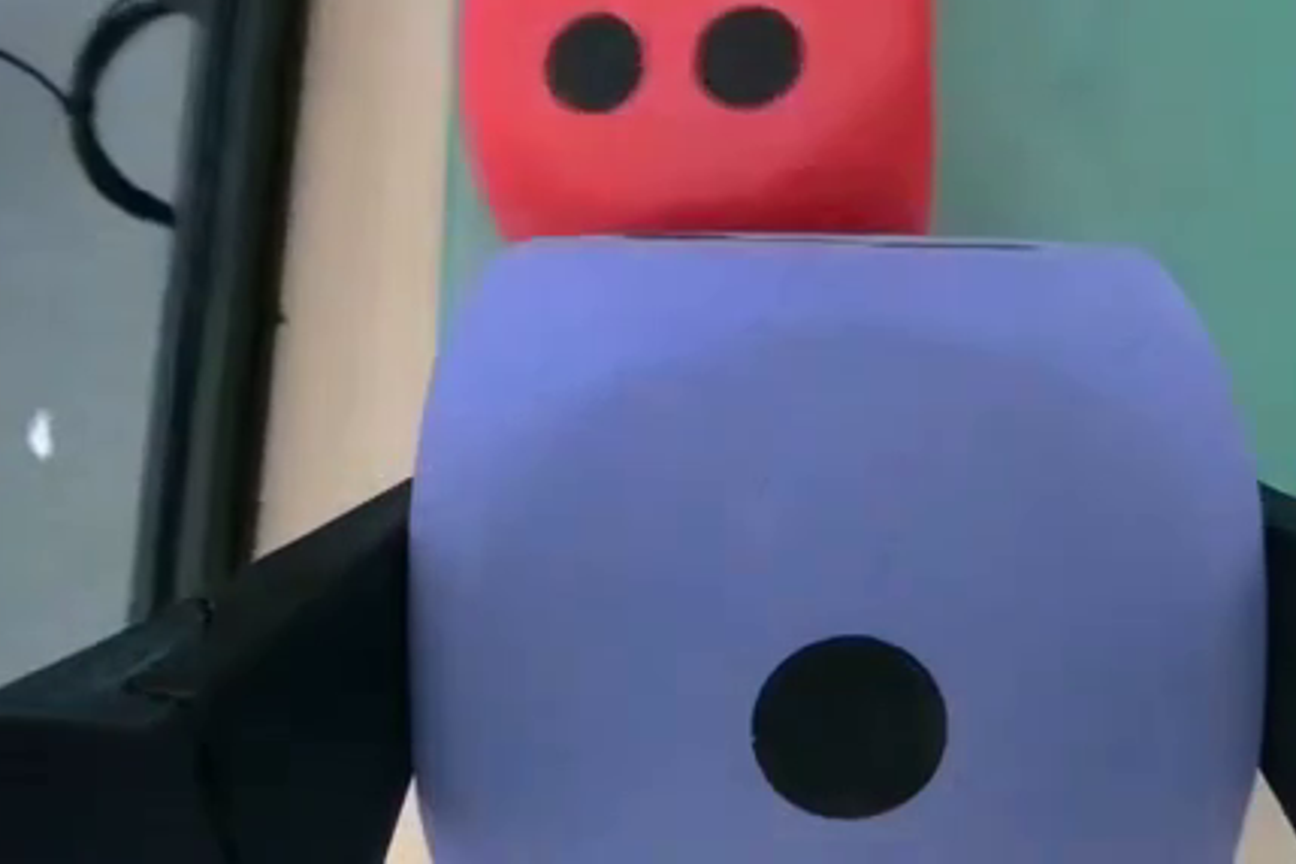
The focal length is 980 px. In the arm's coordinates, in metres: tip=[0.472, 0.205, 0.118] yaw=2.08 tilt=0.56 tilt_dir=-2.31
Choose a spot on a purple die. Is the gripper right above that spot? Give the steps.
Purple die: at (844, 575)
Going straight down, the gripper lands at: (823, 502)
Offset right in the picture ≈ 0.005 m
Offset up in the picture ≈ -0.005 m
Picture right, in the arm's axes = (cos(yaw), sin(yaw)) = (cos(2.08), sin(2.08)) = (-0.487, 0.873)
Picture up, in the arm's axes = (-sin(yaw), cos(yaw)) = (-0.873, -0.487)
Move = offset right × picture right + offset up × picture up = 0.005 × (-0.487, 0.873) + (-0.005) × (-0.873, -0.487) = (0.002, 0.007) m
Goal = tip + move = (0.472, 0.205) + (0.002, 0.007) = (0.474, 0.212) m
Length of the move = √(0.002² + 0.007²) = 0.007 m
Lined up (within 0.02 m)? 0.007 < 0.02, so yes
